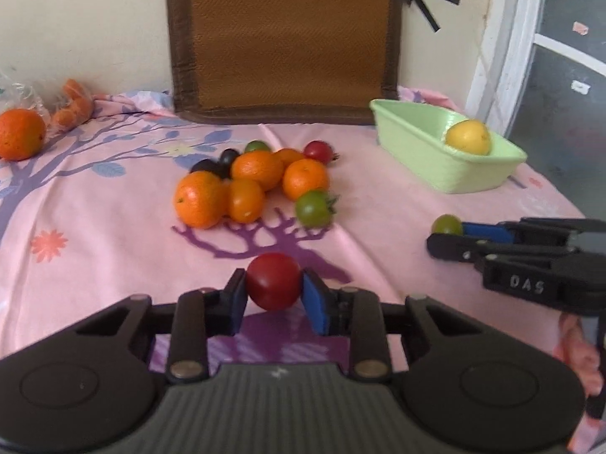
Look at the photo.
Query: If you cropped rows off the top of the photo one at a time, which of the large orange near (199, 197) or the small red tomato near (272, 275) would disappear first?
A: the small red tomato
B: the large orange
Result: B
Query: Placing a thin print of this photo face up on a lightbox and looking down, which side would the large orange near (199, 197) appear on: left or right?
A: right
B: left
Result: B
